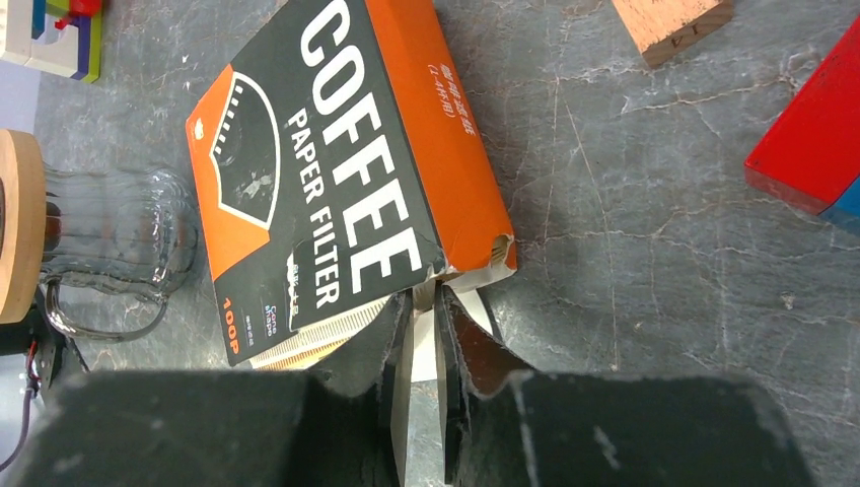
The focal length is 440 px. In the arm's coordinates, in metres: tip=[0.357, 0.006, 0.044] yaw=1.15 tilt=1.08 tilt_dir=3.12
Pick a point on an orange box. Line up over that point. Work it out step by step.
Orange box: pixel (353, 212)
Going straight down, the gripper lands at: (480, 290)
Gap right in the image ≈ -0.020 m
Gap up in the image ≈ 0.027 m
Image right, in the arm's axes = (cos(yaw), sin(yaw)) = (cos(1.15), sin(1.15)) = (0.408, 0.913)
Image up, in the arm's axes = (-sin(yaw), cos(yaw)) = (-0.913, 0.408)
Move = gap right · image right + gap up · image up = -0.020 · (0.408, 0.913) + 0.027 · (-0.913, 0.408) = (-0.033, -0.007) m
Target = tip + move = (0.357, 0.006) + (-0.033, -0.007) = (0.324, -0.001) m
Length of the move = √((-0.033)² + (-0.007)²) = 0.034 m
Already lined up (within 0.02 m)? 0.034 ≥ 0.02, so no
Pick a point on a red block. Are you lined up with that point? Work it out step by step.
Red block: pixel (804, 157)
Going straight down, the gripper lands at: (480, 290)
Gap right in the image ≈ 0.102 m
Gap up in the image ≈ 0.032 m
Image right, in the arm's axes = (cos(yaw), sin(yaw)) = (cos(1.15), sin(1.15)) = (0.408, 0.913)
Image up, in the arm's axes = (-sin(yaw), cos(yaw)) = (-0.913, 0.408)
Move = gap right · image right + gap up · image up = 0.102 · (0.408, 0.913) + 0.032 · (-0.913, 0.408) = (0.012, 0.106) m
Target = tip + move = (0.357, 0.006) + (0.012, 0.106) = (0.369, 0.112) m
Length of the move = √(0.012² + 0.106²) = 0.107 m
Lined up (within 0.02 m)? 0.107 ≥ 0.02, so no
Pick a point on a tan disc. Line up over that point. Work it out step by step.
Tan disc: pixel (22, 171)
Going straight down, the gripper lands at: (480, 290)
Gap right in the image ≈ -0.232 m
Gap up in the image ≈ 0.063 m
Image right, in the arm's axes = (cos(yaw), sin(yaw)) = (cos(1.15), sin(1.15)) = (0.408, 0.913)
Image up, in the arm's axes = (-sin(yaw), cos(yaw)) = (-0.913, 0.408)
Move = gap right · image right + gap up · image up = -0.232 · (0.408, 0.913) + 0.063 · (-0.913, 0.408) = (-0.152, -0.186) m
Target = tip + move = (0.357, 0.006) + (-0.152, -0.186) = (0.205, -0.180) m
Length of the move = √((-0.152)² + (-0.186)²) = 0.240 m
Already lined up (within 0.02 m)? 0.240 ≥ 0.02, so no
